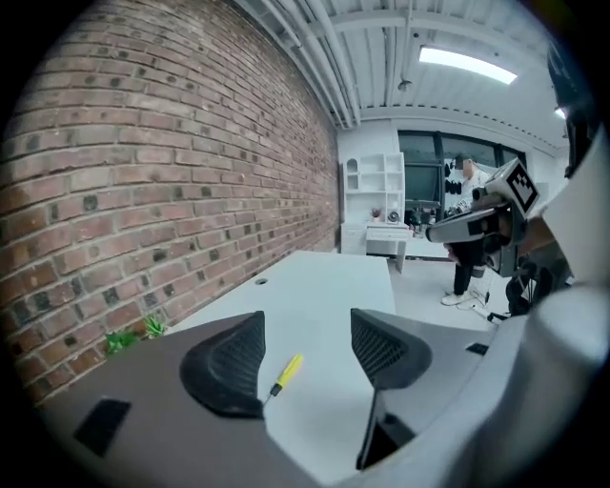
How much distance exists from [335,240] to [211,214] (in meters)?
2.026

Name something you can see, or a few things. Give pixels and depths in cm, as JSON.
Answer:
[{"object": "screwdriver", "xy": [284, 375], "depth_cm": 21.7}]

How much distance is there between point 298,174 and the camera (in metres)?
1.048

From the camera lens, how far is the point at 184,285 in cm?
37.0

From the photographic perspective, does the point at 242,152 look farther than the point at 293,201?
No

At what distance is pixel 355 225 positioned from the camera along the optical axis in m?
2.036

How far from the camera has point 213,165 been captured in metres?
0.432

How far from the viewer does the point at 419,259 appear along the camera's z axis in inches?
92.08

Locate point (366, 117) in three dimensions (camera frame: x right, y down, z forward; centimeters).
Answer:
(106.2, -222.0, 193.1)

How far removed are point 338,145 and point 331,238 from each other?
5.776 ft

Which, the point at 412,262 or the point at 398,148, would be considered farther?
the point at 412,262

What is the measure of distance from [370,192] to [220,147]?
86.94 inches

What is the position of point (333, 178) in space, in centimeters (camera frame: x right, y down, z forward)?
(41.0, -98.5, 204.2)

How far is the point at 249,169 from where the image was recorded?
0.598m

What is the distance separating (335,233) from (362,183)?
96.0 centimetres

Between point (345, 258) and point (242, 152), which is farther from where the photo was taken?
point (345, 258)

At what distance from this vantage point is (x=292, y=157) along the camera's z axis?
939 millimetres

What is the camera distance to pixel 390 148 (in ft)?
6.537
